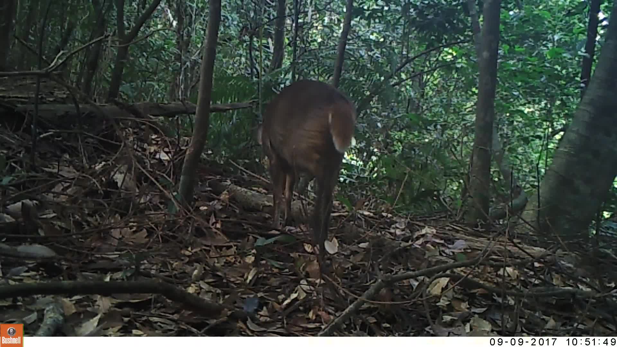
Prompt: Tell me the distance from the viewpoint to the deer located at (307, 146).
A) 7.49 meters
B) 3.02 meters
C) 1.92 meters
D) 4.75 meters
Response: B

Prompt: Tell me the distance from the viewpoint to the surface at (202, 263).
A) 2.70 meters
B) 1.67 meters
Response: A

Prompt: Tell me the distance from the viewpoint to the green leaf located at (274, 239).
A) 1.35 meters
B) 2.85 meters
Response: B

